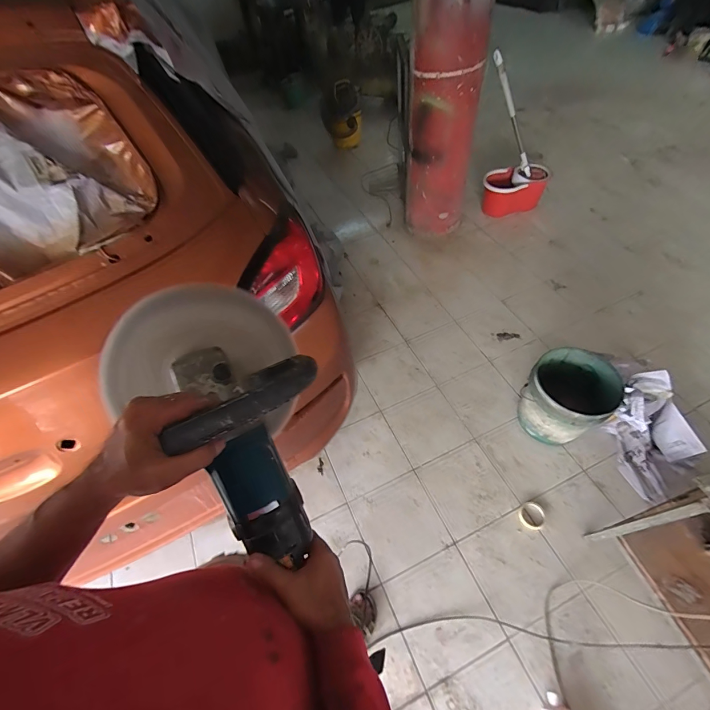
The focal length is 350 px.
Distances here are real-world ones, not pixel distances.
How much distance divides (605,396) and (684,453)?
13.99 inches

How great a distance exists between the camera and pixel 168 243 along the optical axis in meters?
0.675

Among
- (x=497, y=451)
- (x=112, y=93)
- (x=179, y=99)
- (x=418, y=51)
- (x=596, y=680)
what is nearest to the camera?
(x=112, y=93)

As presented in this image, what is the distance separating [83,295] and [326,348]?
52.1 cm

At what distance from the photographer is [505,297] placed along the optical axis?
2.089 m

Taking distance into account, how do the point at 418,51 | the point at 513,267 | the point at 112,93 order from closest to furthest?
1. the point at 112,93
2. the point at 418,51
3. the point at 513,267

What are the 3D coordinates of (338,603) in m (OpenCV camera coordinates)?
(-0.019, 0.280, 0.400)

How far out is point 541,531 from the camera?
1.336 metres

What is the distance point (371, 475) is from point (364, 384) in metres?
0.452

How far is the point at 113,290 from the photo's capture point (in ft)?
2.119

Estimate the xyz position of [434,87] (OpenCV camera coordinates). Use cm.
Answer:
(40.5, -137.1, 182.0)

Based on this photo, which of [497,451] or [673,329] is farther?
[673,329]

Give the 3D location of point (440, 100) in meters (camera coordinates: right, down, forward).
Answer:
(0.438, -1.304, 1.821)

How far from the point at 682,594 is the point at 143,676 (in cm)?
153.3

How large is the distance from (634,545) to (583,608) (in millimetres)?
279

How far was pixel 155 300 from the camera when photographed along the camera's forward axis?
1.547 ft

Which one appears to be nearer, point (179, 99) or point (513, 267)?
point (179, 99)

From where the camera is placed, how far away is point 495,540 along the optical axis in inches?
52.30

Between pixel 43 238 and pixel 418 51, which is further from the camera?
pixel 418 51

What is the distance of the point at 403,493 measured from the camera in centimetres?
143.7

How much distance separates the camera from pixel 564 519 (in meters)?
1.352

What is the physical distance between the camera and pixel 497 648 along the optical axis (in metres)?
1.142

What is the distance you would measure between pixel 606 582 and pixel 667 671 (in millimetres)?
242
